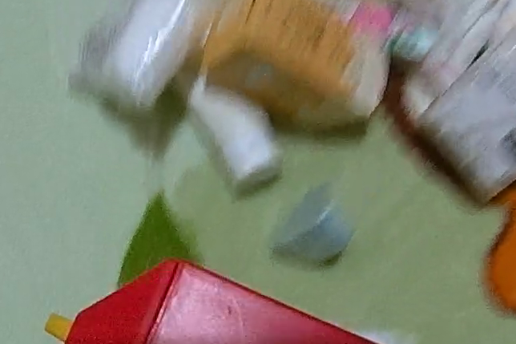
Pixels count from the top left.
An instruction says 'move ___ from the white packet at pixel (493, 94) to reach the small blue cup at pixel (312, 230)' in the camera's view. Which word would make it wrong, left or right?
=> Right.
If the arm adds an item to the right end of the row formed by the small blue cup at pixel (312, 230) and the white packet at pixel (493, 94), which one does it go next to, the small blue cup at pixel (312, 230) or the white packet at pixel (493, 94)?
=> The white packet.
